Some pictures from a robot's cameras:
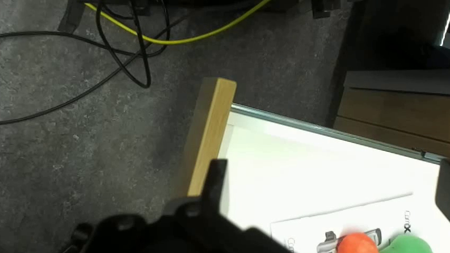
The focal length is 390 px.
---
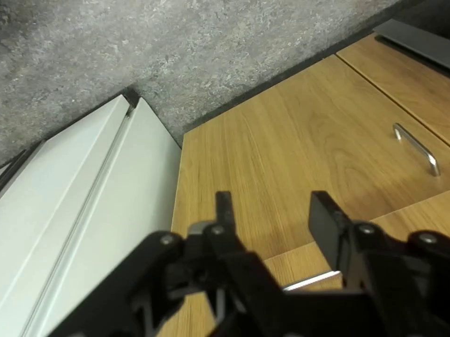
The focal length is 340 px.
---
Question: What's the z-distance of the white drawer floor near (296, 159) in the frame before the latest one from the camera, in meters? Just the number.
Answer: 0.486

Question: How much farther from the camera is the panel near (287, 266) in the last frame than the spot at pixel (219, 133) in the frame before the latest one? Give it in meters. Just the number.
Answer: 0.080

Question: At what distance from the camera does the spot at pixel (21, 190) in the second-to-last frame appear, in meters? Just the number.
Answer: 1.160

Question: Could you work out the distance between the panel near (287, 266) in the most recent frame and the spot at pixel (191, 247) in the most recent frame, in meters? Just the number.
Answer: 0.343

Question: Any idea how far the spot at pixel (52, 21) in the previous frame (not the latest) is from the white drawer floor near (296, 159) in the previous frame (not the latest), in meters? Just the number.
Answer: 0.902

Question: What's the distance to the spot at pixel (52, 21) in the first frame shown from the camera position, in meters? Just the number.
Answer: 1.106

